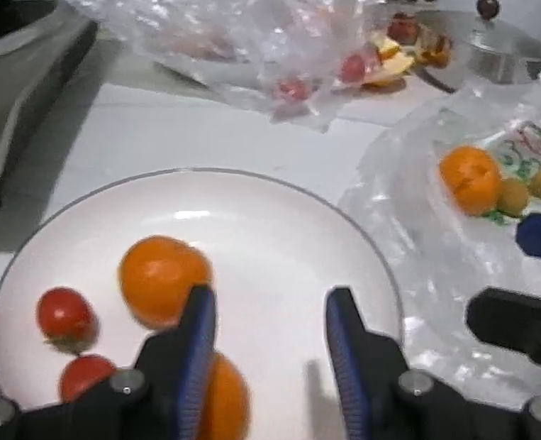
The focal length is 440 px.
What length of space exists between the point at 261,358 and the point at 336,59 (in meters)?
0.285

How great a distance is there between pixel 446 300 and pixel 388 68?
0.291m

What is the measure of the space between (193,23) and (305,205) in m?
0.223

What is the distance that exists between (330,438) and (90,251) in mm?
147

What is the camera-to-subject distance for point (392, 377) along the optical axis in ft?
0.271

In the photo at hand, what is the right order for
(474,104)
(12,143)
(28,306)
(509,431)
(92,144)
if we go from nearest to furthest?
1. (509,431)
2. (28,306)
3. (12,143)
4. (474,104)
5. (92,144)

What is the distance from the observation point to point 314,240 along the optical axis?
0.219 m

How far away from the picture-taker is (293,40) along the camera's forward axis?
0.343 meters

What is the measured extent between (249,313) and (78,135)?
0.741ft

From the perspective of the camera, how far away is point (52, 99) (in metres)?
0.352

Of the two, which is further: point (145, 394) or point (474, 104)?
point (474, 104)

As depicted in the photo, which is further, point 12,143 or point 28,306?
point 12,143

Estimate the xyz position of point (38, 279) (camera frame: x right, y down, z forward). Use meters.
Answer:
(-0.110, 0.030, 0.185)

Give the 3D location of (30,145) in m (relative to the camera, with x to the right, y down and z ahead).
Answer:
(-0.197, -0.059, 0.315)

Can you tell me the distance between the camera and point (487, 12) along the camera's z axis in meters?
0.401

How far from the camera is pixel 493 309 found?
0.112 metres

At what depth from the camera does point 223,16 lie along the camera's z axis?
0.335 meters

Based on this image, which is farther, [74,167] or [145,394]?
[74,167]

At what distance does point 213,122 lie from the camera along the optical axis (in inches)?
13.90

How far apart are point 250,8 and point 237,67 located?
5.4 cm

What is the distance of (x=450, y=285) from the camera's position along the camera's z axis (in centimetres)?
20.3

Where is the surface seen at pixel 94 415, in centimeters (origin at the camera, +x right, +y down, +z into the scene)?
(-3.1, 3.6, 6.8)

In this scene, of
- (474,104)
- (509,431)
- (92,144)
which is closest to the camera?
(509,431)
